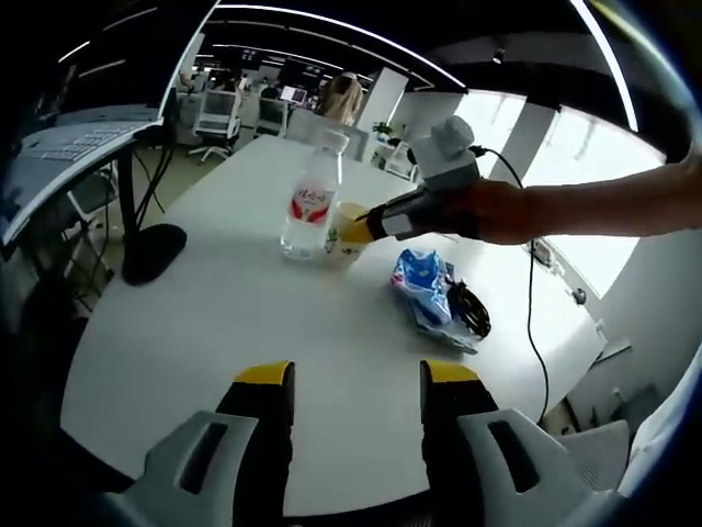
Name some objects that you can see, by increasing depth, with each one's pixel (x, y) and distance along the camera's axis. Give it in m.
- clear plastic water bottle: [314, 195], 0.258 m
- coiled black cable: [462, 301], 0.357 m
- blue plastic package: [421, 277], 0.359 m
- white office chair: [305, 126], 1.010 m
- white office chair: [217, 122], 1.852 m
- white office chair: [272, 119], 2.258 m
- computer monitor: [293, 94], 2.559 m
- green potted plant: [383, 130], 3.266 m

